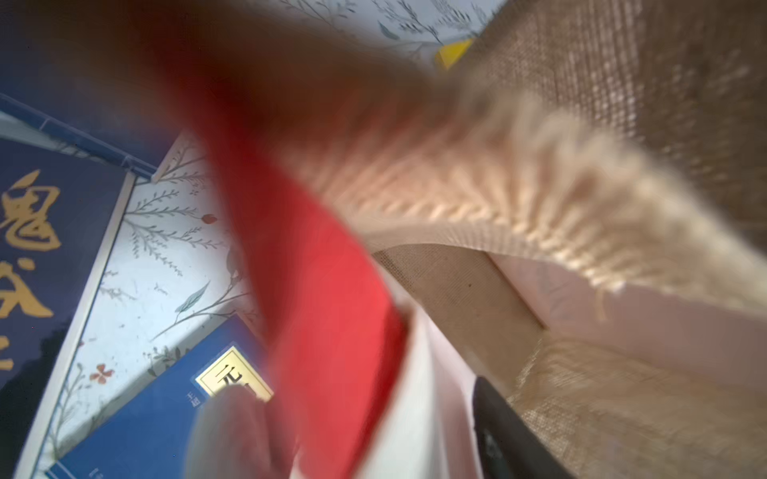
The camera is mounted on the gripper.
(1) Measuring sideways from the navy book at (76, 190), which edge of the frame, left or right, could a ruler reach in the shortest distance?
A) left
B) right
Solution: A)
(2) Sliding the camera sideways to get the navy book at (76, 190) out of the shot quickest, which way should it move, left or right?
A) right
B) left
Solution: A)
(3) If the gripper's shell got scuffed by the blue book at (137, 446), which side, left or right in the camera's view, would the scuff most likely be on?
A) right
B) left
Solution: B)
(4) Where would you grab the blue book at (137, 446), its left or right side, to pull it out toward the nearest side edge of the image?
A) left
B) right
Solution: A)
